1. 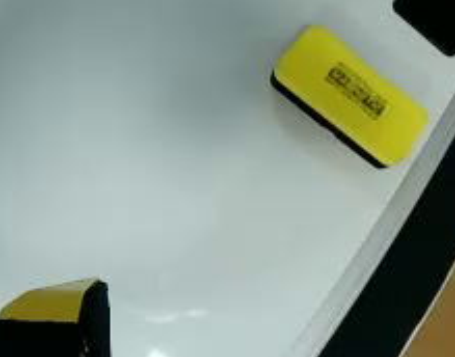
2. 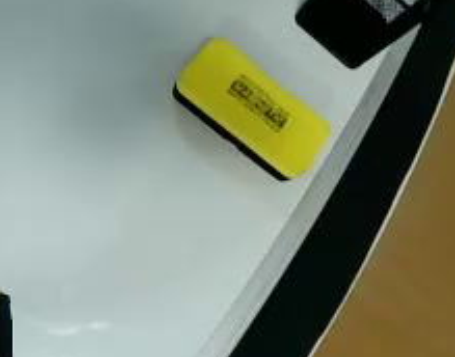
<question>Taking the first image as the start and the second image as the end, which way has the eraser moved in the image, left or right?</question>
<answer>Left</answer>
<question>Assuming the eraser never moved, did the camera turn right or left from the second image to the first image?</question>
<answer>Left</answer>
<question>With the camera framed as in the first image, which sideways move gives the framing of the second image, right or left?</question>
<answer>Right</answer>
